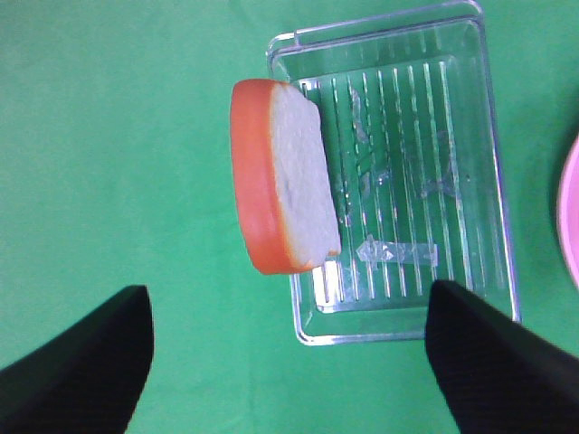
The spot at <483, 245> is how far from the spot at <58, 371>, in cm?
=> 28.8 centimetres
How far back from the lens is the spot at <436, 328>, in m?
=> 0.114 metres
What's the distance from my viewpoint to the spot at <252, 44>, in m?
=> 0.342 metres
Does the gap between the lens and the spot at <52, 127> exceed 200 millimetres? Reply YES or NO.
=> YES
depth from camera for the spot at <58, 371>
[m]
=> 0.078 metres
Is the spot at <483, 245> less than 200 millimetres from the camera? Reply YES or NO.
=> NO
